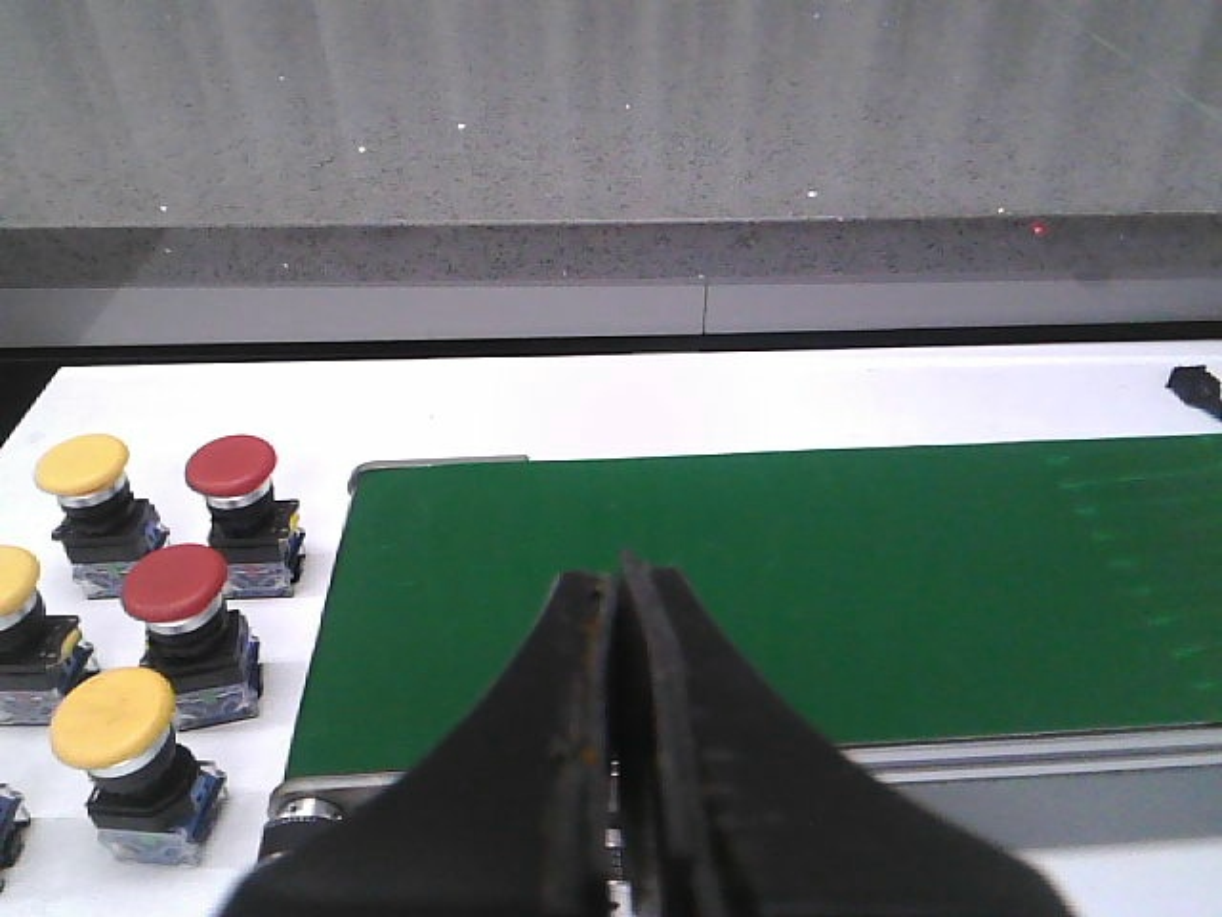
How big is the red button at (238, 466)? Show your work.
Real size ≈ 3.6 cm
Edges: (188, 466), (273, 466)
Apparent size = 273 - 188 = 85 px
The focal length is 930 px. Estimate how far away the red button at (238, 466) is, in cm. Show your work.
Distance = focal length · real size / apparent size = 930 · 3.6 / 85 = 39.4 cm
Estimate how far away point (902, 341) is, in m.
0.620
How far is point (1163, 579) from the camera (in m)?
0.364
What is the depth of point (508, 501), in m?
0.402
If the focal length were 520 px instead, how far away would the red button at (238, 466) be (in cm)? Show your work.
Distance = focal length · real size / apparent size = 520 · 3.6 / 85 = 22.0 cm
